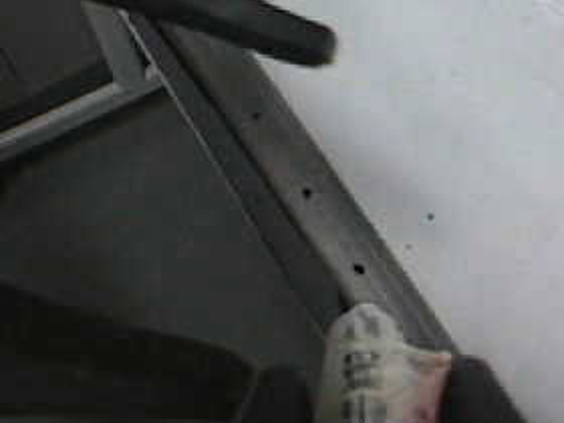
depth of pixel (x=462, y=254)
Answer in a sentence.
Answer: In camera coordinates, pixel (x=462, y=254) has a depth of 10.3 in.
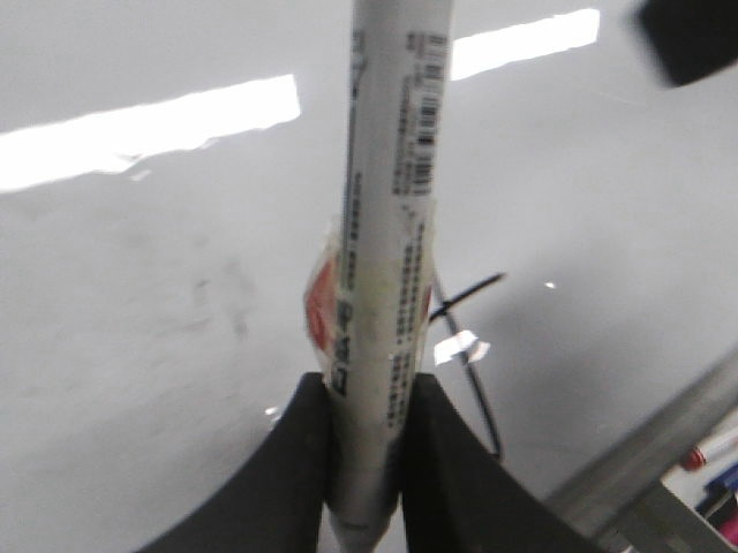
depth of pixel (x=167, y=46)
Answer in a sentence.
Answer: In camera coordinates, pixel (x=167, y=46) has a depth of 7.5 in.
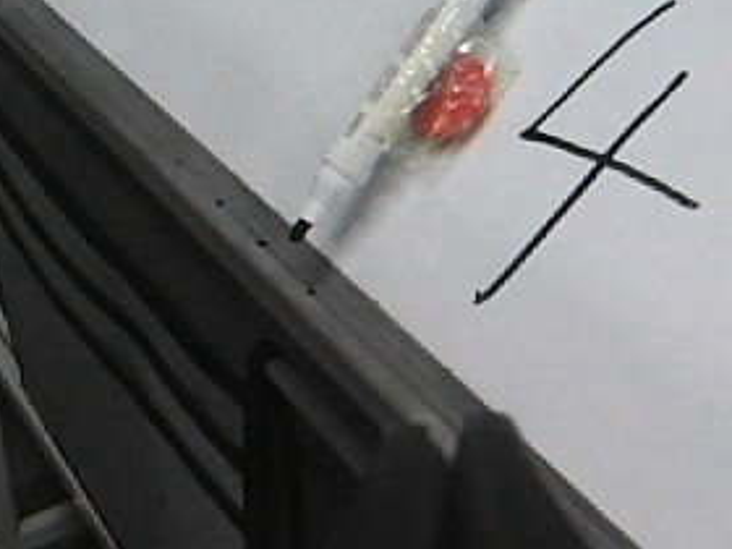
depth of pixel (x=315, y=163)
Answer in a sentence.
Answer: In camera coordinates, pixel (x=315, y=163) has a depth of 16.5 in.
